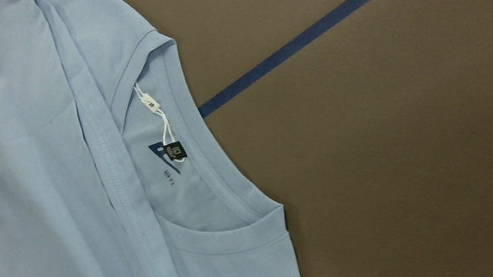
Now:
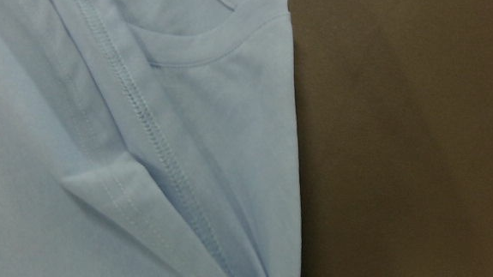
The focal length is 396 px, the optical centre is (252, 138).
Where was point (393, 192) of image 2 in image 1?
out of view
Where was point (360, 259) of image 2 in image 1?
out of view
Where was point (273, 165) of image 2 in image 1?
out of view
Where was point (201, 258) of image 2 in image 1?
out of view
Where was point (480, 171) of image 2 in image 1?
out of view
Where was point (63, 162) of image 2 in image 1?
out of view
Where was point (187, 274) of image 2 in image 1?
out of view
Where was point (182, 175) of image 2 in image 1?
out of view
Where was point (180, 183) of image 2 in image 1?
out of view
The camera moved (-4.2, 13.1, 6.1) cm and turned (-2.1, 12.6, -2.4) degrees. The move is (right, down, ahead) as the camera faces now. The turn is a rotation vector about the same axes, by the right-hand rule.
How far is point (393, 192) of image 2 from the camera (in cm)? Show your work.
Same point in image 1: out of view, so can't triangulate
Depth by eye ≈ 19.7 cm
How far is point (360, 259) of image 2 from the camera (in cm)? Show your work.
Same point in image 1: out of view, so can't triangulate
Depth by eye ≈ 19.6 cm
